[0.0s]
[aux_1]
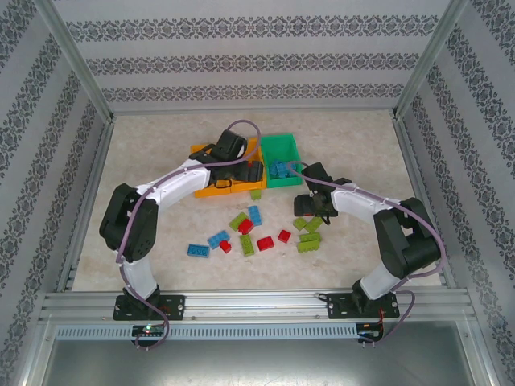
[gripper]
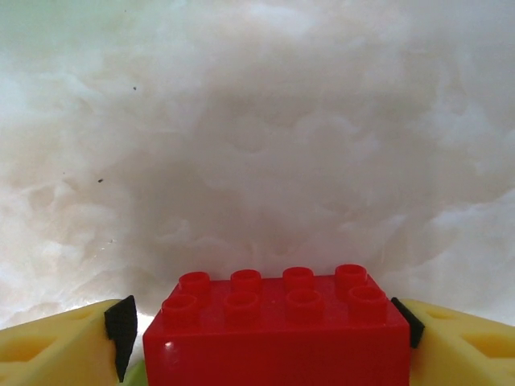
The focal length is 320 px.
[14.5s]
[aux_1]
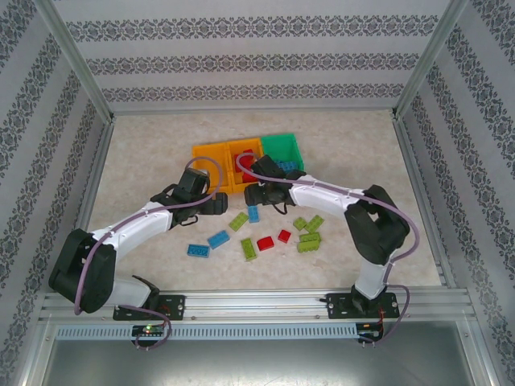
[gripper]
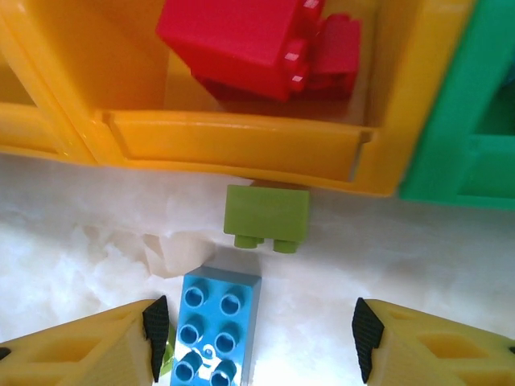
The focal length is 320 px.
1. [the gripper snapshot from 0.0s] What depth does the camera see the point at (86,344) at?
Depth: 2.7 inches.
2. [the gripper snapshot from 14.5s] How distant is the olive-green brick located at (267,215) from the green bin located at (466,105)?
They're about 2.8 inches apart.
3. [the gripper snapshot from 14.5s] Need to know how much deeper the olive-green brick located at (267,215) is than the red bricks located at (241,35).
Estimated 1.3 inches.
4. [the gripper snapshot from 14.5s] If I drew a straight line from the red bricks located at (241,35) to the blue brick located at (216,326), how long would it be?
About 4.4 inches, straight-line.
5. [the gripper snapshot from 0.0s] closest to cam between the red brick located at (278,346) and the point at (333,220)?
The nearer one is the red brick located at (278,346).
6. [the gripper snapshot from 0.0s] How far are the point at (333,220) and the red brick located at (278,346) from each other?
Approximately 1.7 inches.
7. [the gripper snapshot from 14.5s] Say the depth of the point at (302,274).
5.8 inches from the camera.
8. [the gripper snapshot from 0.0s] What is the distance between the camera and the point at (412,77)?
Roughly 3.7 inches.
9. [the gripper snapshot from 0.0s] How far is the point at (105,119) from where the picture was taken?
It's roughly 3.9 inches from the lens.
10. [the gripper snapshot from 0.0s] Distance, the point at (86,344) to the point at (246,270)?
Roughly 2.0 inches.
